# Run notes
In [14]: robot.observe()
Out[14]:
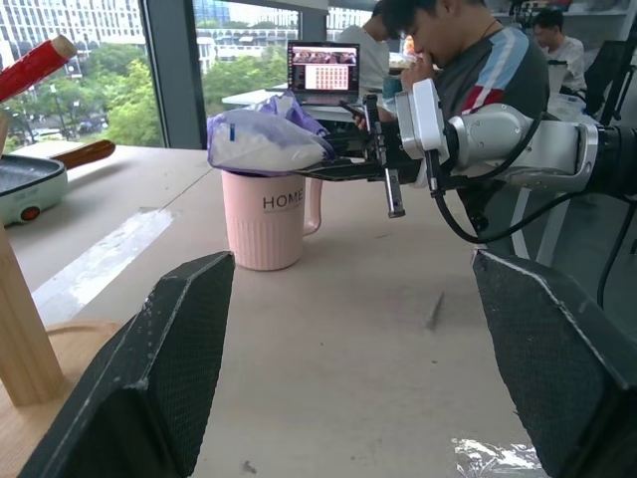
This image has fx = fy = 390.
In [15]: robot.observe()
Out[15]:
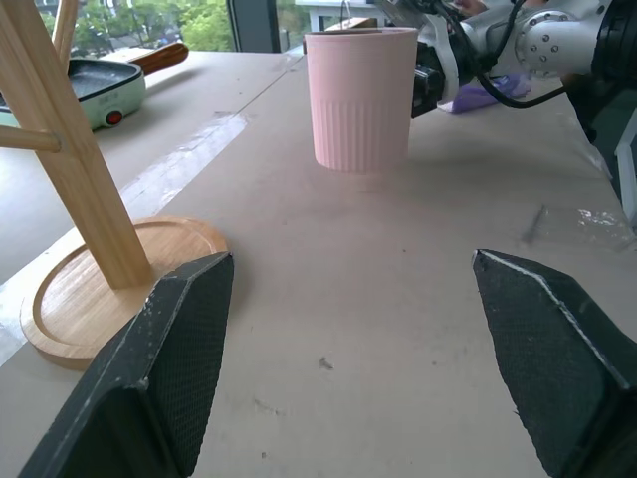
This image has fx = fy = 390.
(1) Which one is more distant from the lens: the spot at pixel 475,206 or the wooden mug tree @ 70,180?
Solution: The spot at pixel 475,206 lies farther out.
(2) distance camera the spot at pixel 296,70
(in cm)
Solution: It's about 61.4 centimeters away.
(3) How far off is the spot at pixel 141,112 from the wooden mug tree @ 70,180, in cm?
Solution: Roughly 35.4 centimeters.
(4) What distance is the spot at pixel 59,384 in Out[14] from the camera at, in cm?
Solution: 23.2 centimeters, roughly.
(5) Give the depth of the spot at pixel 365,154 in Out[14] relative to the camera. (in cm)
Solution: 34.1 centimeters or so.
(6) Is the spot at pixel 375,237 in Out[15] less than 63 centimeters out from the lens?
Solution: Yes
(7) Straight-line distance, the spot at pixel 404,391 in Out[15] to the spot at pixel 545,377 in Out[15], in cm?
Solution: roughly 13.1 centimeters
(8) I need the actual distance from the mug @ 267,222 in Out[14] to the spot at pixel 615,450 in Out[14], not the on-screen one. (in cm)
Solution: Somewhere around 30.4 centimeters.
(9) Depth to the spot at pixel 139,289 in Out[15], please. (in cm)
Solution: The spot at pixel 139,289 in Out[15] sits about 24.0 centimeters away.
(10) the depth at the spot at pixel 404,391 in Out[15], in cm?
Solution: About 19.2 centimeters.
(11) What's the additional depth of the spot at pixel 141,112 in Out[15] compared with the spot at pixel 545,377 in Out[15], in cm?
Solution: The spot at pixel 141,112 in Out[15] sits 42.9 centimeters further back.
